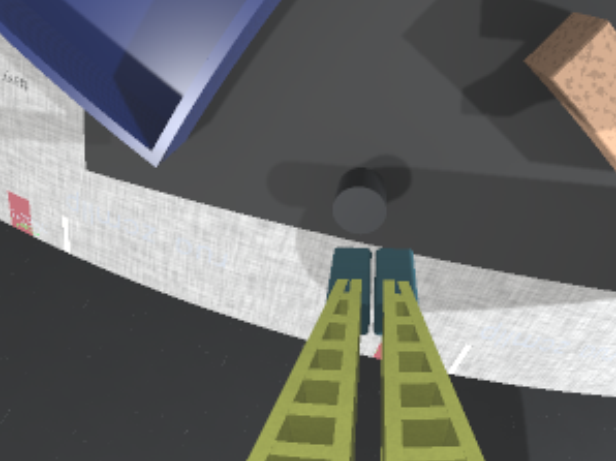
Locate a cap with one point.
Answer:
(360, 201)

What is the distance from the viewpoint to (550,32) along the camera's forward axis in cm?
15.0

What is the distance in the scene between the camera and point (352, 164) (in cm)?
19.7

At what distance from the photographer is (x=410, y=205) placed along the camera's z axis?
0.203 meters

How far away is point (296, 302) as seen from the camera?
0.810ft

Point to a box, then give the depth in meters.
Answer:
(612, 102), 0.129 meters

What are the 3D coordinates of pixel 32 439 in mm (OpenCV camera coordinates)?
(-233, 179, 301)

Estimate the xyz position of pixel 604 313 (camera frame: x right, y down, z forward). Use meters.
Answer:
(0.172, 0.055, 0.221)

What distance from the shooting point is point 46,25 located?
179 mm

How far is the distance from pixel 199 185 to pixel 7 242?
1.312 feet

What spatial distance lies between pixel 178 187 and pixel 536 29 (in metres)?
0.182

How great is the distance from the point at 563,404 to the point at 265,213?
47.1 centimetres

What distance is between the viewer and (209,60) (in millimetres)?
152

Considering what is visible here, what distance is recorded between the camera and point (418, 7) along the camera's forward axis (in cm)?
15.6

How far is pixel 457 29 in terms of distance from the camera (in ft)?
0.517
